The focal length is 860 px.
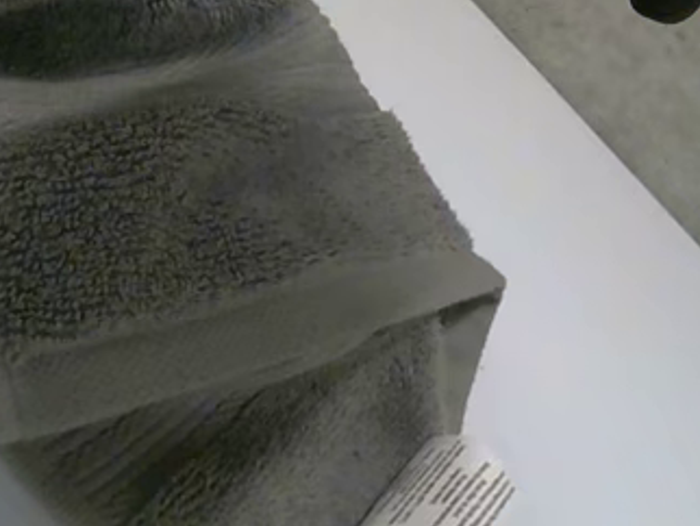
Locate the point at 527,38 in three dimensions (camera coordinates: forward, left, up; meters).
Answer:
(0.611, -0.127, 0.161)

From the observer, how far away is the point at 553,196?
19.45 inches

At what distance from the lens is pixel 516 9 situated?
606 millimetres

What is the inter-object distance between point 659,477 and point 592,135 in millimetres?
294

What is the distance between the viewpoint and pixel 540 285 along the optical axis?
1.351ft

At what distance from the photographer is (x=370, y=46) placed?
1.549ft

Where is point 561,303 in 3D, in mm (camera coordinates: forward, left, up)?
(413, -100, -19)

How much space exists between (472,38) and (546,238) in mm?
187

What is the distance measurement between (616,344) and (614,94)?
0.790 feet

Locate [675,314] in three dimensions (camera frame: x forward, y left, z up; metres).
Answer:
(0.496, -0.184, -0.028)

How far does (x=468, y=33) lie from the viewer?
0.57 m

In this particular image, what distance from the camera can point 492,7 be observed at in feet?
2.01

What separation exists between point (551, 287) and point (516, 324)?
0.176 ft

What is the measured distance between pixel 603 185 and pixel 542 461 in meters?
0.28

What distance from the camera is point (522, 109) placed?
1.814ft

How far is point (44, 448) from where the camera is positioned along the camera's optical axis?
0.20m

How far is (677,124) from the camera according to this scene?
58.6 centimetres
